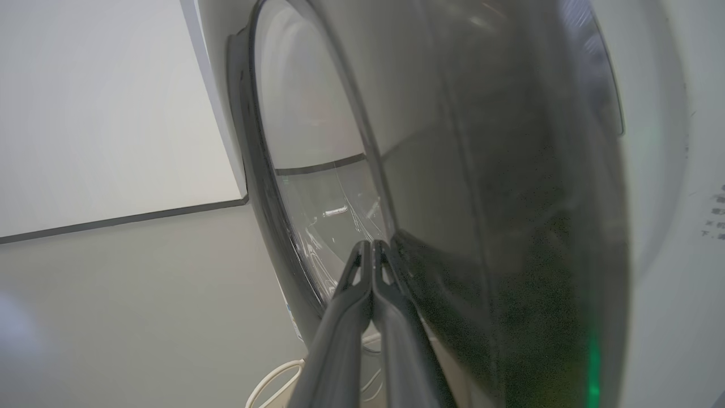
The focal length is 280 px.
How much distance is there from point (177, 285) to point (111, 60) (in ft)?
3.327

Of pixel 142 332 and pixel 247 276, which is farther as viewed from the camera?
pixel 247 276

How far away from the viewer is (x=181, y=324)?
736 mm

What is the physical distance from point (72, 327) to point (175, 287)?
0.269 meters

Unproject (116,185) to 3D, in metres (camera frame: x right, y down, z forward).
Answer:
(-1.068, -0.088, 1.166)

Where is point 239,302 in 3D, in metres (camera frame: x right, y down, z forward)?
(-0.357, 0.281, 0.797)

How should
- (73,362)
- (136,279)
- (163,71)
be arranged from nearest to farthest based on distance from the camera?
(73,362), (136,279), (163,71)

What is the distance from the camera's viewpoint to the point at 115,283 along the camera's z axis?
938 mm

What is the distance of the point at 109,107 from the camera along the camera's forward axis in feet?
3.787

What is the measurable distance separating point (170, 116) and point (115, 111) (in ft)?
0.738

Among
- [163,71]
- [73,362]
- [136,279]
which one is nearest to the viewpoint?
[73,362]

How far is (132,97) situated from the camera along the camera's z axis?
1201 millimetres

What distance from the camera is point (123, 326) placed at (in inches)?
29.29

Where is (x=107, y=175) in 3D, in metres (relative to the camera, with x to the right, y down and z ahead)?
(-1.093, -0.128, 1.143)

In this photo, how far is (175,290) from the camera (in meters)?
0.877

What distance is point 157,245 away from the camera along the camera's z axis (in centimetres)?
116.7

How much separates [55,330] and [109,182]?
66.4 centimetres

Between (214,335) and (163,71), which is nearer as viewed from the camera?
(214,335)

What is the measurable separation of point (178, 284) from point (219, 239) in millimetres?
276

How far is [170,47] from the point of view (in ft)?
3.676

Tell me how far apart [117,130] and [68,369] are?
1004mm

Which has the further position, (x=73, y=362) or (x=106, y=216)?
(x=106, y=216)

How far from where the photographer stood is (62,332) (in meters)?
0.699
